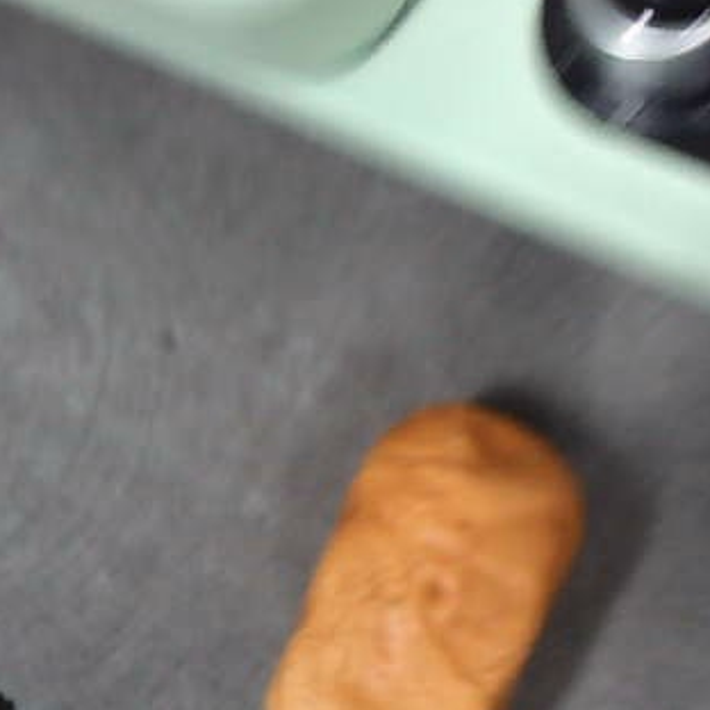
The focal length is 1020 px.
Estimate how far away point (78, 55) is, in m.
0.301
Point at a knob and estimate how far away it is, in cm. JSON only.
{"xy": [667, 10], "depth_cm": 17.9}
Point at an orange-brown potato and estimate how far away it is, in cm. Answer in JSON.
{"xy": [456, 538], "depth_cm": 20.8}
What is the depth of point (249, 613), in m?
0.270
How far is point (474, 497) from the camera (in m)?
0.211
